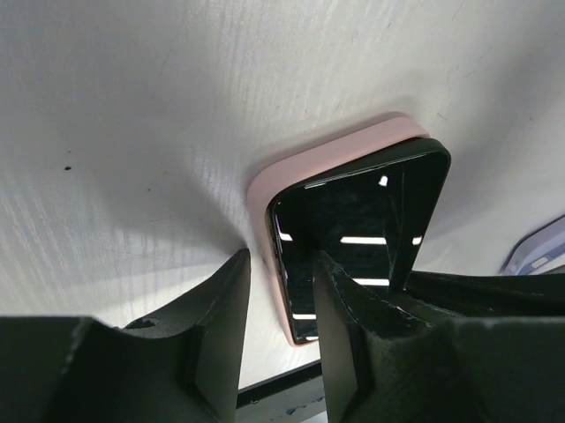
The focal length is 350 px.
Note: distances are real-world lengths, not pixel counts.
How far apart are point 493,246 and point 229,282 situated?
0.877 feet

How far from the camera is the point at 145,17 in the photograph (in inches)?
2.97

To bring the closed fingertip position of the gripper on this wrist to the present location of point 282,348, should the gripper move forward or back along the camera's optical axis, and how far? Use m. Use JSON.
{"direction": "forward", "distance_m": 0.095}

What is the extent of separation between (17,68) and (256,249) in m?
0.101

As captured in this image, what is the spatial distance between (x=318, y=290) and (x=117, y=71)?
0.316ft

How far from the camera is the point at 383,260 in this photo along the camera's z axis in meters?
0.164

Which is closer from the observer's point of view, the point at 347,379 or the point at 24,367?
the point at 24,367

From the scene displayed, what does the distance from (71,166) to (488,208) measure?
0.782 ft

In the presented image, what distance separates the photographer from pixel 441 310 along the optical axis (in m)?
0.175

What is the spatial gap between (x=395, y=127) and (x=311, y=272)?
0.071m

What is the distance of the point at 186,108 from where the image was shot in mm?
94

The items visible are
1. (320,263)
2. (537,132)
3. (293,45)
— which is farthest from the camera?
(537,132)

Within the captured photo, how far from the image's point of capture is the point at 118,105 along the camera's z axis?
0.281ft

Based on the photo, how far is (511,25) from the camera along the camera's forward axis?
0.410 ft

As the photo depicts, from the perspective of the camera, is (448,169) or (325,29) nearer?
(325,29)

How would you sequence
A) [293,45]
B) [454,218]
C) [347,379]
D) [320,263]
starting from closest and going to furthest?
[347,379], [293,45], [320,263], [454,218]

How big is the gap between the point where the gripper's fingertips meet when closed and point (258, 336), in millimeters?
86

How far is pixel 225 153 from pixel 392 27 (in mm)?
64

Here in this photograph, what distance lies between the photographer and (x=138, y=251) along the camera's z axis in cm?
12.2

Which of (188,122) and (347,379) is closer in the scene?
(347,379)

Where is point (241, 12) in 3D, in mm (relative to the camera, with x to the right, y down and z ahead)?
(-10, -50, 83)

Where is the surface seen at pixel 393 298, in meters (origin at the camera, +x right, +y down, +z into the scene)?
(0.061, 0.045, 0.193)

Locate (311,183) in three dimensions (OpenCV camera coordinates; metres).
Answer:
(0.009, -0.011, 0.118)

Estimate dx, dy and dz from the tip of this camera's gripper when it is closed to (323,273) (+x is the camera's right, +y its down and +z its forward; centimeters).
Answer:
(1.5, 0.2, -3.3)

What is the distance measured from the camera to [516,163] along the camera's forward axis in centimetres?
20.2

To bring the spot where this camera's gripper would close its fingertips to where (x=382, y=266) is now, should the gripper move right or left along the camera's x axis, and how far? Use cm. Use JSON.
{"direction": "right", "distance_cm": 4.9}

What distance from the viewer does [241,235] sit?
140mm
